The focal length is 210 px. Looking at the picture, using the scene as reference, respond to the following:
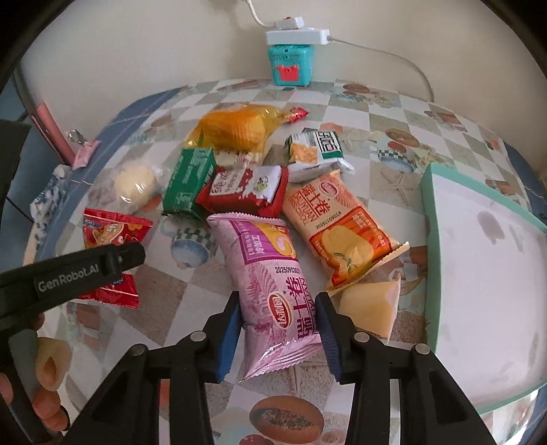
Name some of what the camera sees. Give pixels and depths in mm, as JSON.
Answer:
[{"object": "pink snack pack", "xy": [273, 274], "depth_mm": 108}, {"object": "green packet", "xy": [188, 181], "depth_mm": 182}, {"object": "green-rimmed tray", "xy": [431, 239], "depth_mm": 145}, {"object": "red packet", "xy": [113, 233], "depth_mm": 127}, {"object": "orange pack", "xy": [342, 233], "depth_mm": 139}, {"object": "teal box", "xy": [291, 65], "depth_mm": 287}]

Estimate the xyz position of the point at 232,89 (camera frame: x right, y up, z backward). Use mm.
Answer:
(-94, 324, -357)

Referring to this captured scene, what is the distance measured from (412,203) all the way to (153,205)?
0.944 feet

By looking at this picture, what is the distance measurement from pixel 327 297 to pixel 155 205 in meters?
0.21

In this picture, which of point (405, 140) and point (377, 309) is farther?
point (405, 140)

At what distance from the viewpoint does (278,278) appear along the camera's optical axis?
0.11 meters

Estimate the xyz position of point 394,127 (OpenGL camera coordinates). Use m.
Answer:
(0.174, 0.170, -0.244)

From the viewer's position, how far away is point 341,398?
113mm

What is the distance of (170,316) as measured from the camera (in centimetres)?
15.4

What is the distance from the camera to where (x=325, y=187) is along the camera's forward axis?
16.1cm

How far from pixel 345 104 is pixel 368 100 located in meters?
0.06

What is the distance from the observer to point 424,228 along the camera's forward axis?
167 millimetres

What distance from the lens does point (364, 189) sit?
194mm

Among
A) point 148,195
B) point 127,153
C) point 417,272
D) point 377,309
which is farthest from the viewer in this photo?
point 127,153

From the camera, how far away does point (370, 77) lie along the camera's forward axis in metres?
0.31

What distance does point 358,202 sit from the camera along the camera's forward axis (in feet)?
0.48

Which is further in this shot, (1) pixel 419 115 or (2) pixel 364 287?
(1) pixel 419 115
